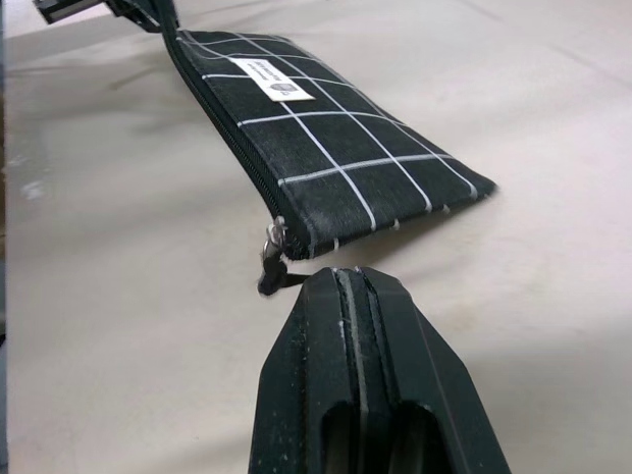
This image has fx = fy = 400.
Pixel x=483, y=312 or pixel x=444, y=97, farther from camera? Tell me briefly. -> Pixel x=444, y=97 is the more distant one.
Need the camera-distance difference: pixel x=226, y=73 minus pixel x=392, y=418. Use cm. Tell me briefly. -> Around 16.0cm, I think.
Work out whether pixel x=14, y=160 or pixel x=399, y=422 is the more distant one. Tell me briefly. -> Farther: pixel x=14, y=160
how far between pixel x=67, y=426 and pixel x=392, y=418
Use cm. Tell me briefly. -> Estimated: 15.4cm.
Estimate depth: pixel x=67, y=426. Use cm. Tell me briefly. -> Approximately 15.6cm.
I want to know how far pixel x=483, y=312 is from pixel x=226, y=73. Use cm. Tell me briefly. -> Best guess: 17.7cm.
